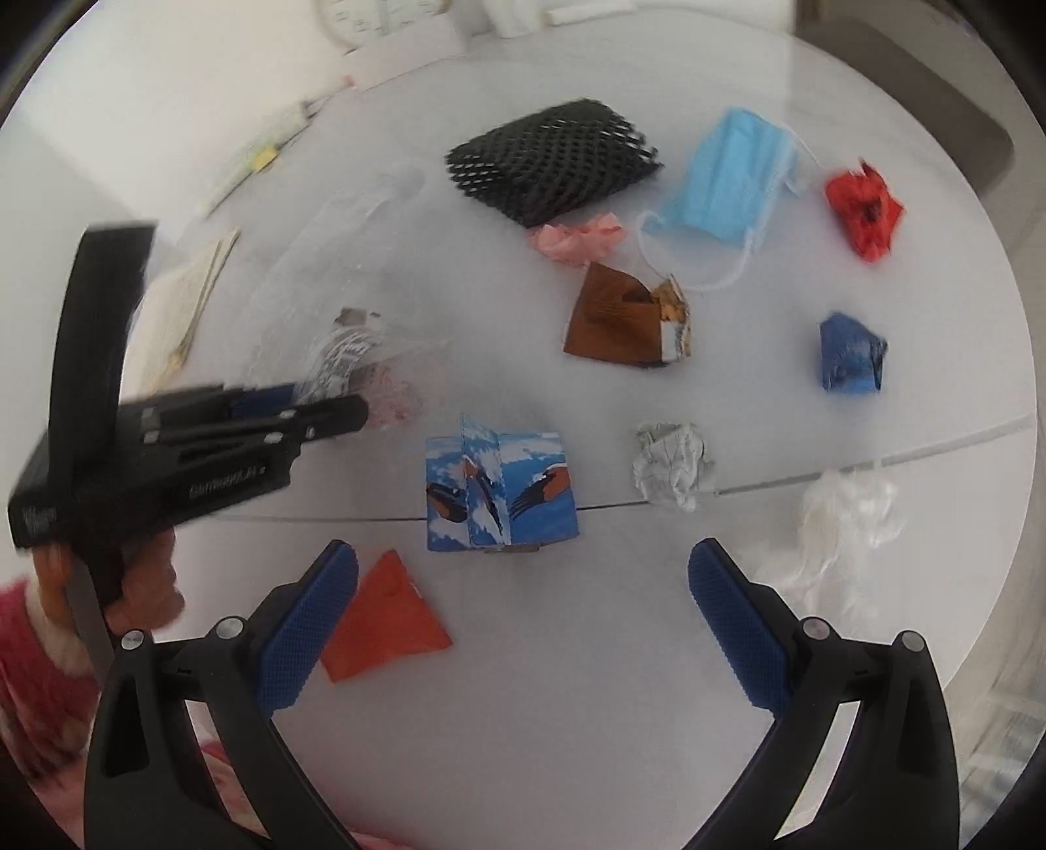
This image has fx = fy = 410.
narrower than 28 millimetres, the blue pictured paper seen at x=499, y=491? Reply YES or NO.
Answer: NO
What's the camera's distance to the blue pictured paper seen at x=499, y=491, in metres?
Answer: 0.165 metres
